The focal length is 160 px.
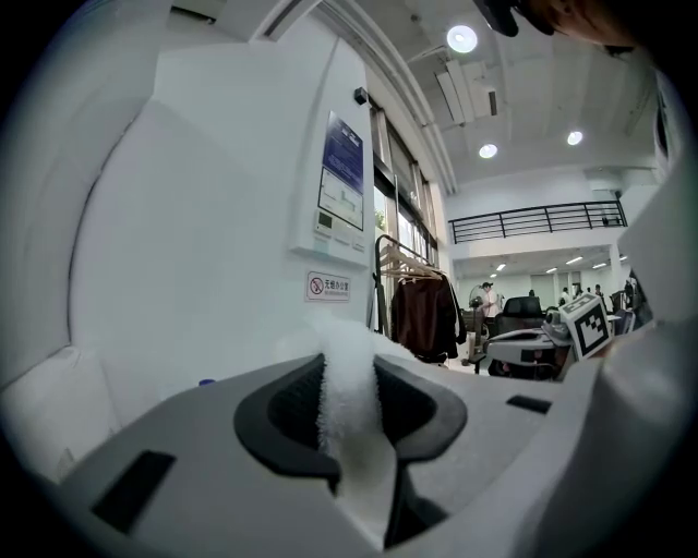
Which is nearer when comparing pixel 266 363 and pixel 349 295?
pixel 266 363

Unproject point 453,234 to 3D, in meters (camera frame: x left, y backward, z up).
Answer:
(-3.602, -4.957, 1.410)

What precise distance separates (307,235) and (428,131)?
15.356 feet

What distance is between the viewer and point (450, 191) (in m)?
5.012

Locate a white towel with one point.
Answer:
[351,420]

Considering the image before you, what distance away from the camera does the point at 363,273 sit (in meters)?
0.856

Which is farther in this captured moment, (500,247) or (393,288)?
(500,247)

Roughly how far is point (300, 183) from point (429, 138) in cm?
467.3

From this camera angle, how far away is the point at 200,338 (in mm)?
320

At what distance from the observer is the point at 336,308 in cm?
71.2

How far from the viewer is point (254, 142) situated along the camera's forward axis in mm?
432

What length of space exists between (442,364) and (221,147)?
201.2 cm

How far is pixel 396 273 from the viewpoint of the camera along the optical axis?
1.129 meters

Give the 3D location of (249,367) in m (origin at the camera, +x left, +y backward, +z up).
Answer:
(0.292, -0.409, -0.274)

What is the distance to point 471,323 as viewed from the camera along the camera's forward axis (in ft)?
10.286

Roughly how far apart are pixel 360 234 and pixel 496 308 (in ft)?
14.859

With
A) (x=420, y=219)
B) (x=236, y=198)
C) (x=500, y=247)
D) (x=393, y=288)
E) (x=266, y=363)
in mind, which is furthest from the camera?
(x=500, y=247)

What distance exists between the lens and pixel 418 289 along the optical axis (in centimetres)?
137.4
